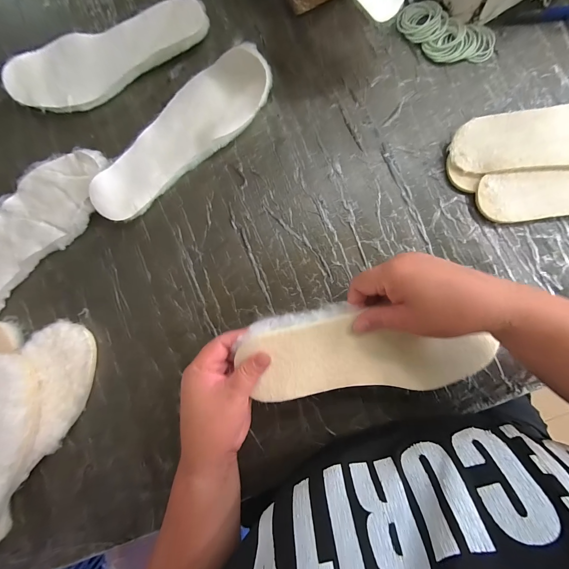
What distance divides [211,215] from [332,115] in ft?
0.655

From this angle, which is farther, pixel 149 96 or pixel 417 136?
pixel 149 96

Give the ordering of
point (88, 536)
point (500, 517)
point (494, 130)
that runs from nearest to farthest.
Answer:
point (500, 517), point (494, 130), point (88, 536)

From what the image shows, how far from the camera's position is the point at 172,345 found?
0.357 metres

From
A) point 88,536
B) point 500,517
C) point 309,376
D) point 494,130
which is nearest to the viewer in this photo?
point 500,517

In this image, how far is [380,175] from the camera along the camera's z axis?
0.346 meters

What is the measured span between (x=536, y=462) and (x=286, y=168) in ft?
1.168

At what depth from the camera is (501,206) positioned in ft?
1.042

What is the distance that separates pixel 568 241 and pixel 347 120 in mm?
291

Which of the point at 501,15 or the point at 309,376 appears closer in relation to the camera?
the point at 309,376

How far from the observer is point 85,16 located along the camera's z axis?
0.397 meters

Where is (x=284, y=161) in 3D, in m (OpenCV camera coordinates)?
(0.000, -0.158, 0.360)

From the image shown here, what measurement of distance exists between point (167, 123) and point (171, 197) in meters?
0.091

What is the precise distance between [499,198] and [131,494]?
1.837 ft

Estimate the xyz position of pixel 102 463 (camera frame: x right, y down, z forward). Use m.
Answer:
(-0.226, 0.223, 0.352)

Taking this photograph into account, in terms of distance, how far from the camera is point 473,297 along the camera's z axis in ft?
0.677

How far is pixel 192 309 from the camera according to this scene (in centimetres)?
36.0

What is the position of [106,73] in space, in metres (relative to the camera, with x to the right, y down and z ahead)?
(-0.234, -0.277, 0.370)

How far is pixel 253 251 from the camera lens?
14.08 inches

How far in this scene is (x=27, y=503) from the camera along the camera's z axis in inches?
13.92

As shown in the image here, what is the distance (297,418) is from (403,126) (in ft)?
1.238

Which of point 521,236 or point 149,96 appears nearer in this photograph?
point 521,236

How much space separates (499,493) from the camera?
6.80 inches
